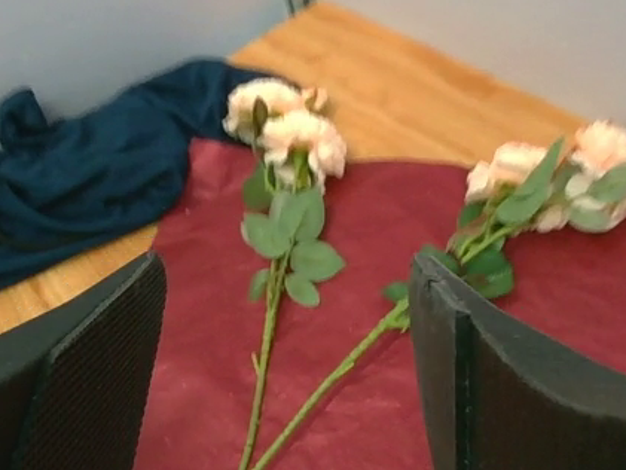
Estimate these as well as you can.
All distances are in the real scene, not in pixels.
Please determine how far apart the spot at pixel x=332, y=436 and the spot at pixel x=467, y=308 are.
The 3D distance between the spot at pixel x=332, y=436 and the spot at pixel x=467, y=308 comes to 34.4 cm.

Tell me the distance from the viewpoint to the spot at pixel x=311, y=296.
From the viewpoint of this photo, the spot at pixel x=311, y=296 is 49.8 cm away.

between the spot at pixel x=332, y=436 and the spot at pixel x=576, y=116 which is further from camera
Of the pair the spot at pixel x=332, y=436 and the spot at pixel x=576, y=116, the one farther out is the spot at pixel x=576, y=116.

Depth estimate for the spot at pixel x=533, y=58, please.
The spot at pixel x=533, y=58 sits 55.9 cm from the camera.

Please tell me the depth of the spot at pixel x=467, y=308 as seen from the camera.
In camera coordinates, the spot at pixel x=467, y=308 has a depth of 10.7 cm.

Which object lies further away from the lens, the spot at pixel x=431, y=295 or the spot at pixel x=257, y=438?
Comparing the spot at pixel x=257, y=438 and the spot at pixel x=431, y=295, the more distant object is the spot at pixel x=257, y=438.

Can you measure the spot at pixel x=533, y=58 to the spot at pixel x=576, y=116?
The spot at pixel x=576, y=116 lies at a distance from the spot at pixel x=533, y=58 of about 6.4 cm.

